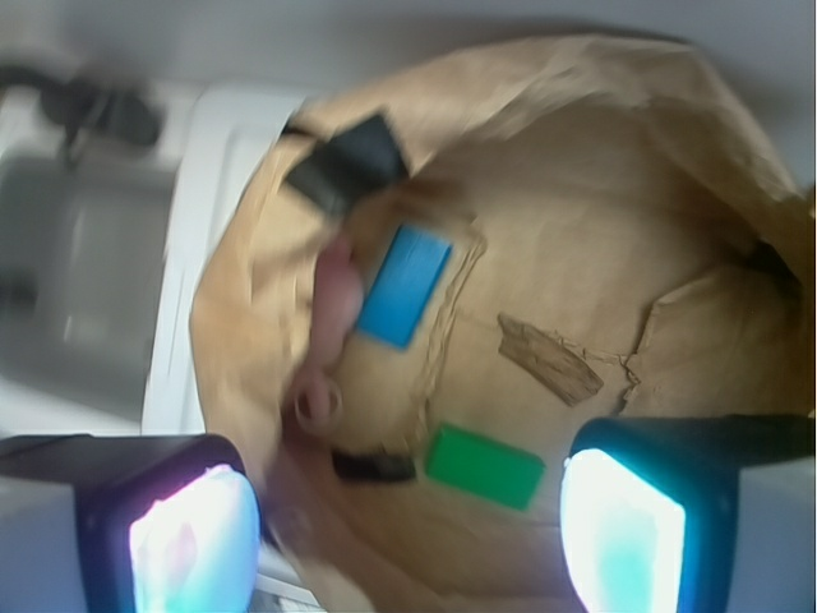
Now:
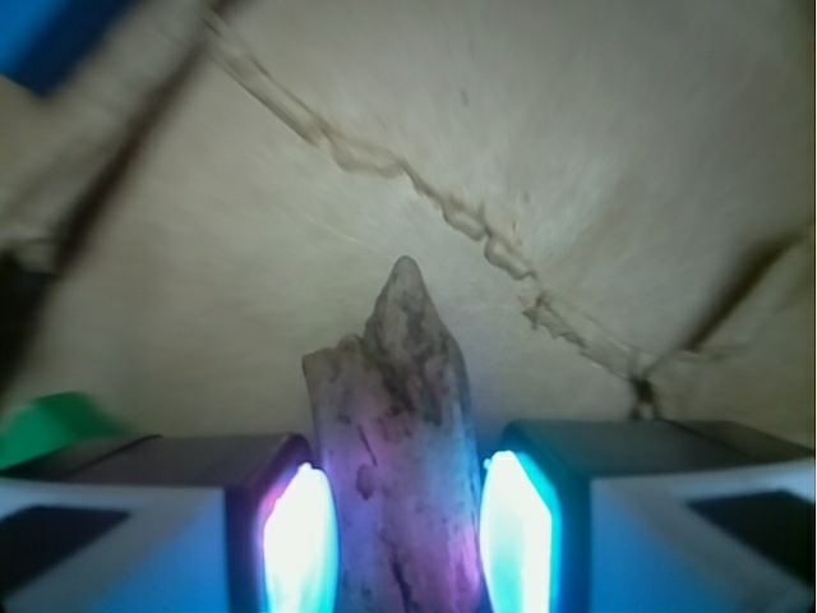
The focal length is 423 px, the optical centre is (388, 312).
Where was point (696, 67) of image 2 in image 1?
[610, 259]
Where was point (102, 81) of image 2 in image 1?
[424, 335]
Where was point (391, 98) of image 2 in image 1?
[516, 308]
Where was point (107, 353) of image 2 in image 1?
[453, 417]
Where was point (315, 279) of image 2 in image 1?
[512, 370]
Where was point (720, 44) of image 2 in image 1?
[617, 247]
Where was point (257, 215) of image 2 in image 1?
[487, 358]
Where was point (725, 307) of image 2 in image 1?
[645, 331]
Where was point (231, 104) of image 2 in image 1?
[467, 328]
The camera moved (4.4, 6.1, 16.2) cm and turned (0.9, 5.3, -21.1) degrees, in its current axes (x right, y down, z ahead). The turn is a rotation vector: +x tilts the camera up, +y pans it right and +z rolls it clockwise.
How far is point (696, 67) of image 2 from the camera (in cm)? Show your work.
In image 1: (610, 259)
Lens distortion: too large to triangulate
Depth by eye ≈ 7.0 cm
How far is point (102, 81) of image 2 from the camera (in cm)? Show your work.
In image 1: (424, 335)
Lens distortion: too large to triangulate
Depth by eye ≈ 7.1 cm
